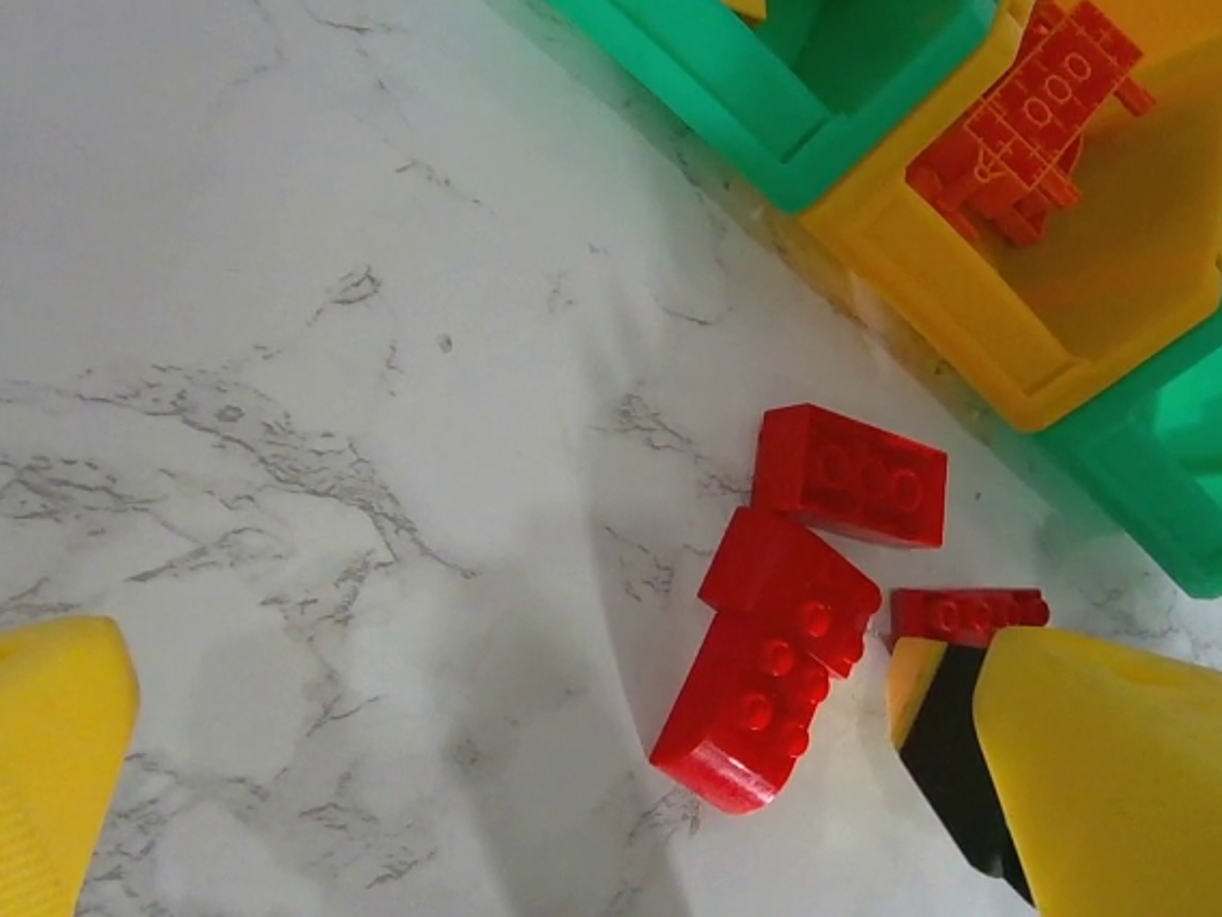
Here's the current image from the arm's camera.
Query: In a horizontally flipped print of this photo, which half, right or left, should you tell a friend to check for the part of the yellow-orange bin at column 1048, row 321?
Result: Left.
Query: If the camera had to face away from the yellow-orange bin at column 1048, row 321, which way would it rotate, left or right?
Result: Left.
